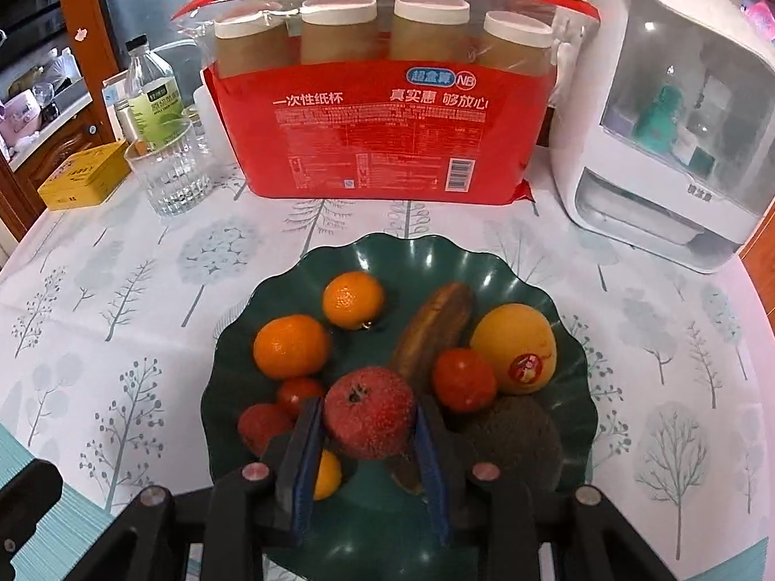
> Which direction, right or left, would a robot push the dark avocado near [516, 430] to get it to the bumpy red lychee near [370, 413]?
Left
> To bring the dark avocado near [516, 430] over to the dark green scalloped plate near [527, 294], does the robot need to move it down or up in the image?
Up
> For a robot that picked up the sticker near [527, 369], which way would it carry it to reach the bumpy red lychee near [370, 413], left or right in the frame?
Left
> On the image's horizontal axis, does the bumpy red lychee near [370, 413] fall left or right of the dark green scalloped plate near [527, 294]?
Left
